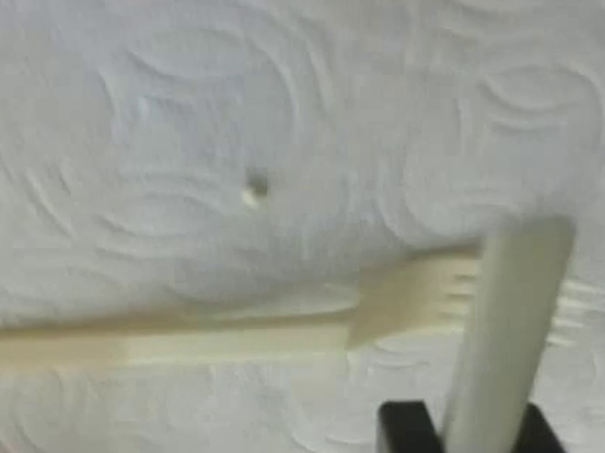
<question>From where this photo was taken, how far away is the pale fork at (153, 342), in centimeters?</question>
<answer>24.0 cm</answer>
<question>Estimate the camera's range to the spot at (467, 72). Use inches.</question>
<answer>8.8 in</answer>
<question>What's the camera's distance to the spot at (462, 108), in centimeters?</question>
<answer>22.9 cm</answer>
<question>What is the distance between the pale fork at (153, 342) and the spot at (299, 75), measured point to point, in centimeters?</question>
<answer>7.0 cm</answer>
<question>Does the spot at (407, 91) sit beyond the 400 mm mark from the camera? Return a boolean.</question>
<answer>false</answer>
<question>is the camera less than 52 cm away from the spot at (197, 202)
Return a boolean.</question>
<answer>true</answer>
